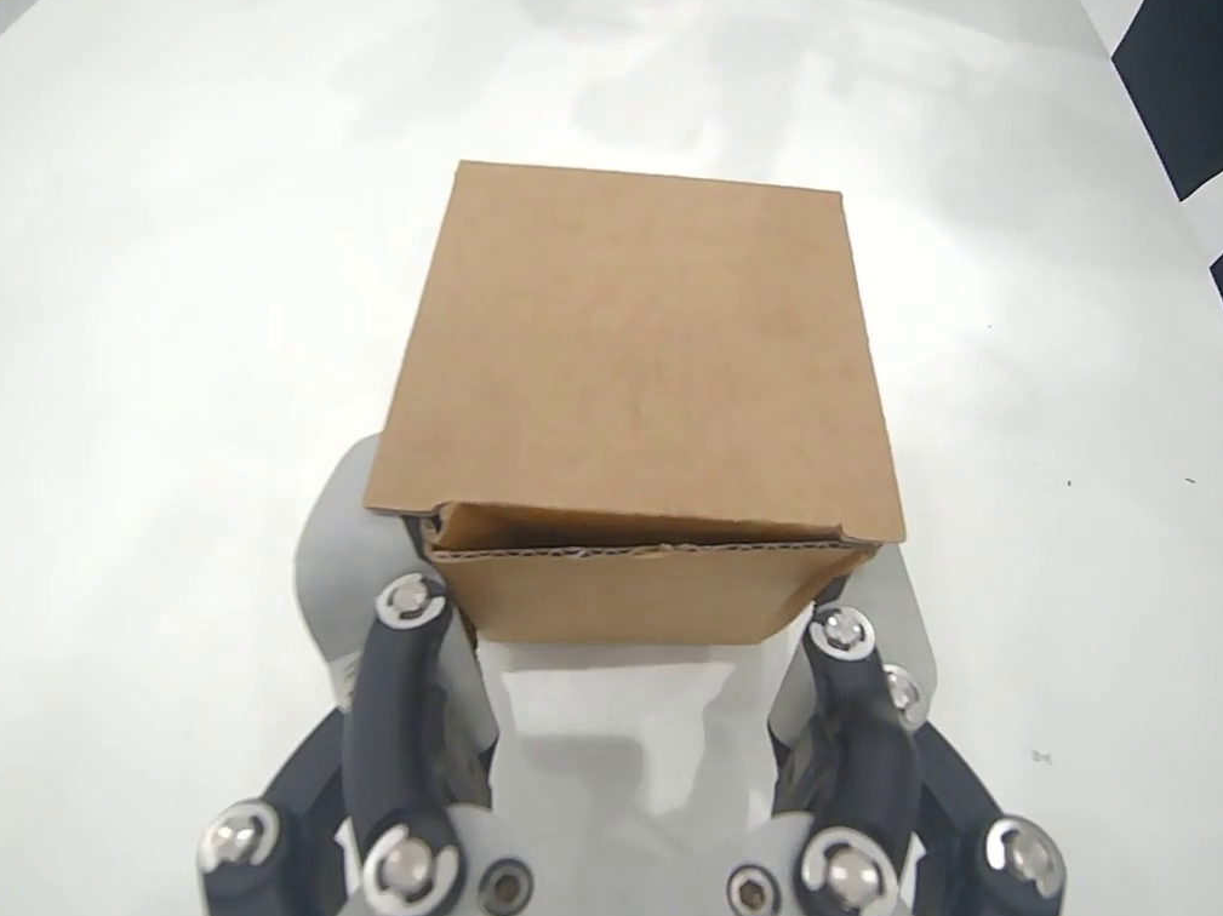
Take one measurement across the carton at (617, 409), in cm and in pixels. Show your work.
Actual size ~ 8.3 cm
Endpoints: (395, 395), (885, 426)
Size in the image = sqrt((885 - 395)**2 + (426 - 395)**2) = 491 px
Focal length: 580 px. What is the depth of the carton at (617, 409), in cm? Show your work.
Depth = focal length * actual size / size in the image = 580 * 8.3 / 491 = 9.8 cm
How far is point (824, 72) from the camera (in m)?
0.28
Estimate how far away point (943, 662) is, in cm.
16.6
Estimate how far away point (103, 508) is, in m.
0.17
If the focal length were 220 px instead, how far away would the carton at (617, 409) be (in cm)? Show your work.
Depth = focal length * actual size / size in the image = 220 * 8.3 / 491 = 3.7 cm
